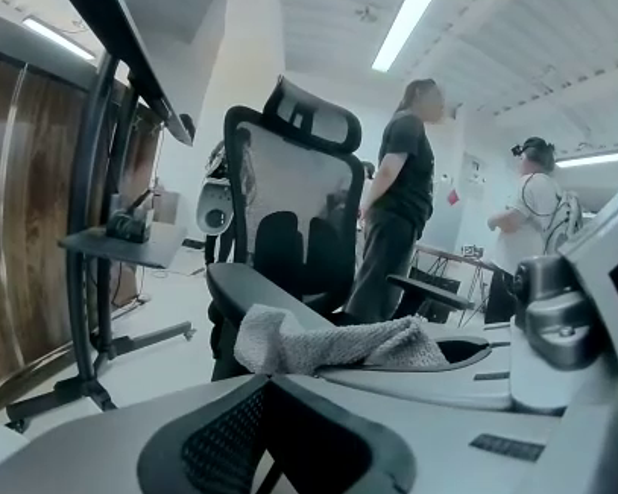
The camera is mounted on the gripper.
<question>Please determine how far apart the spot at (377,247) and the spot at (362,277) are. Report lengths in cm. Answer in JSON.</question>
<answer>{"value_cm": 15.7}</answer>
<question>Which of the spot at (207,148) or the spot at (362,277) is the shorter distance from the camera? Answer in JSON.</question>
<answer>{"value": "spot at (362,277)"}</answer>
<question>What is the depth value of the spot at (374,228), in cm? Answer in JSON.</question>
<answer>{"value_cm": 106.9}</answer>
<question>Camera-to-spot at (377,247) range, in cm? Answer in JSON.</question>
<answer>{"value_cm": 104.1}</answer>
